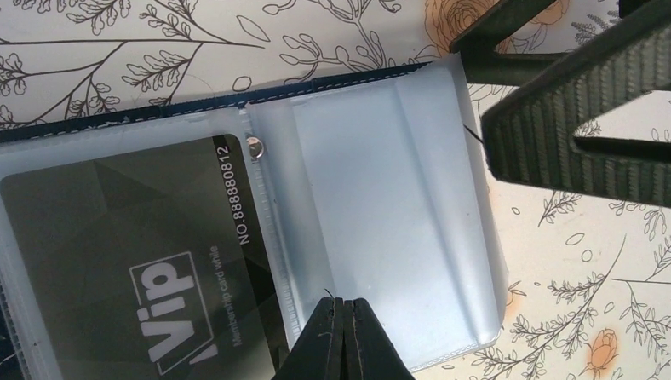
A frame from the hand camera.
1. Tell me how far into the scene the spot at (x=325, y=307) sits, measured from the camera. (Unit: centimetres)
Depth: 8.5 cm.
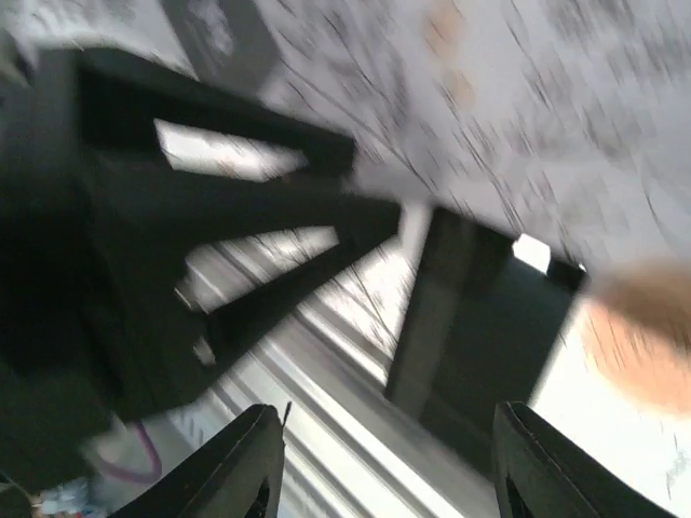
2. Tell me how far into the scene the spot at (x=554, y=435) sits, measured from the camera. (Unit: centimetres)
Depth: 7.2 cm.
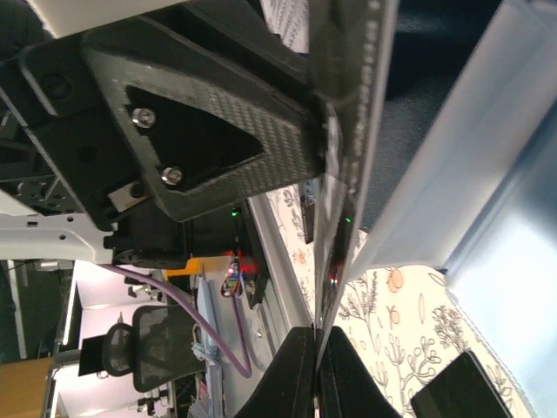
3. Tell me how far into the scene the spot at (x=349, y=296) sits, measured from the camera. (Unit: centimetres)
Depth: 23.5 cm.
